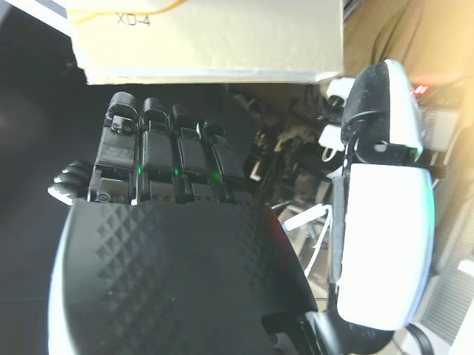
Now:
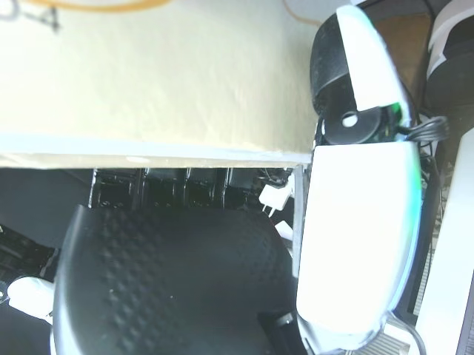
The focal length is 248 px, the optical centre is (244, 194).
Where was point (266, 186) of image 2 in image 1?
[328, 126]
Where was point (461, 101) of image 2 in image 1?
out of view
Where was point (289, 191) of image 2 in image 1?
hidden
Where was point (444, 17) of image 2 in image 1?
out of view
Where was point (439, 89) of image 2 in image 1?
out of view
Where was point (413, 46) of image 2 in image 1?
out of view
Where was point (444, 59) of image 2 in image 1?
out of view
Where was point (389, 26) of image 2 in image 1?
out of view
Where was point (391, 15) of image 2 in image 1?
out of view
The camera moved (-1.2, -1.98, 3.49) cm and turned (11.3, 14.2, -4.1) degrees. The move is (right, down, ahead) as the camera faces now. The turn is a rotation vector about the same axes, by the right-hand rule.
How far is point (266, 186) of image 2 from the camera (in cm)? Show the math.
Match in image 1: (328, 126)
Lens distortion: small
Without the rotation = (328, 126) rotated by (-11.3, -14.2, 4.1) degrees = (264, 182)
Parallax in y = 182 - 186 = -4 px, too small to triangulate
Estimated depth ≈ 81.5 cm
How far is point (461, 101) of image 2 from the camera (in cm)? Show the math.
Match in image 1: out of view, so can't triangulate
Estimated depth ≈ 58.3 cm
